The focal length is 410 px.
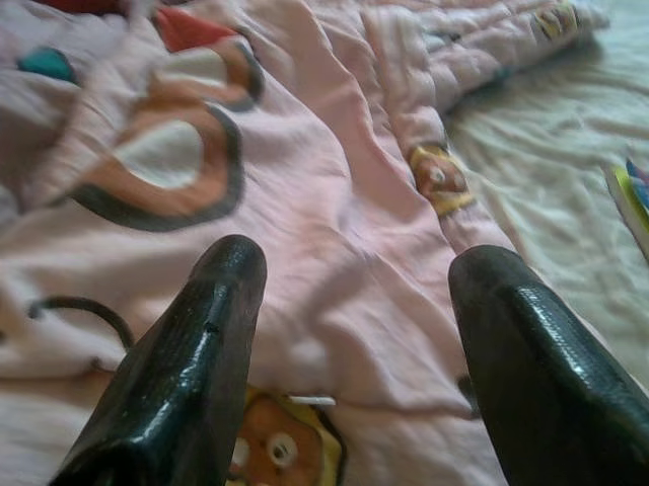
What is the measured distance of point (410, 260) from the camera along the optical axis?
233mm

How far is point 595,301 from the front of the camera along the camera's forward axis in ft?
0.789

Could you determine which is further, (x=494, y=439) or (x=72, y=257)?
(x=72, y=257)

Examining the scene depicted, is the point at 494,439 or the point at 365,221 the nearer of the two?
the point at 494,439

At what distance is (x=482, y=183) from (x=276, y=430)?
0.240 metres

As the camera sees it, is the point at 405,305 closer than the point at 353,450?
No

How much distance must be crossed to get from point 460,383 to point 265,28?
0.923ft

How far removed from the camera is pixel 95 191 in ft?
0.512

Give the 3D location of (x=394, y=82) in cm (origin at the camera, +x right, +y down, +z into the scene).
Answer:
(5.3, -12.3, 31.6)

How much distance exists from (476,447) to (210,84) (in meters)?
0.231

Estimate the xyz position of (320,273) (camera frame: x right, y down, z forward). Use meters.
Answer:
(-0.003, 0.015, 0.182)

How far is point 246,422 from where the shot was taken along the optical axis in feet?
0.520

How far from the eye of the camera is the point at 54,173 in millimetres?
189

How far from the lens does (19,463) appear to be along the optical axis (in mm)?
110

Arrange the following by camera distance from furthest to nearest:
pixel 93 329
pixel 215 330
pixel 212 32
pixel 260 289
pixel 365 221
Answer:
pixel 212 32, pixel 365 221, pixel 93 329, pixel 260 289, pixel 215 330

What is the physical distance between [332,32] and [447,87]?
0.113 metres

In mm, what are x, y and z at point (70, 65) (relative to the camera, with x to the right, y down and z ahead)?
(-162, -110, 254)

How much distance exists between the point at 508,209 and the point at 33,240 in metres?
0.282

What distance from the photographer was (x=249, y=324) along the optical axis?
9.1 centimetres

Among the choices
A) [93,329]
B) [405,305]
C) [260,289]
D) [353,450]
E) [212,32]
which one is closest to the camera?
[260,289]

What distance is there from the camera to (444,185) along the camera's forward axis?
285 millimetres

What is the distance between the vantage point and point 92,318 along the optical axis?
136 mm

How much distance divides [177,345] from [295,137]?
20.0 cm
